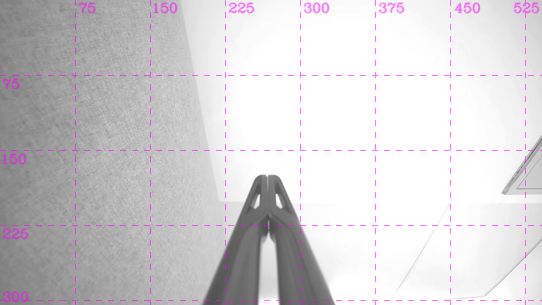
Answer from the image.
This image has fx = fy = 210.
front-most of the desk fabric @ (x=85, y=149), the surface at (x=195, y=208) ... the desk fabric @ (x=85, y=149)
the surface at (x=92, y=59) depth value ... 14.6 centimeters
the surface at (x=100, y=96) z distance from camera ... 15.3 centimeters
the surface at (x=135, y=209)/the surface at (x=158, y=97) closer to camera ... the surface at (x=135, y=209)
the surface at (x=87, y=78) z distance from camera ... 14.2 centimeters
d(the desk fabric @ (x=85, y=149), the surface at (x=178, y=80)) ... 16.9 centimeters
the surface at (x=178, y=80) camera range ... 28.3 centimeters
